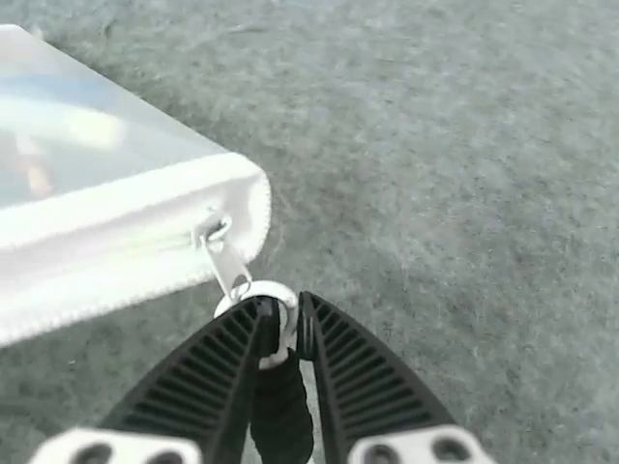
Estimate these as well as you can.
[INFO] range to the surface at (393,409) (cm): 9
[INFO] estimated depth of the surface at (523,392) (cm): 21
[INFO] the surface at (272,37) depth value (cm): 28
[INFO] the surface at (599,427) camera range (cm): 20
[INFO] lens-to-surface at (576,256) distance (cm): 24
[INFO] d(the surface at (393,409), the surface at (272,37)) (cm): 25
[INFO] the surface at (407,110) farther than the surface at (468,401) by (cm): 6
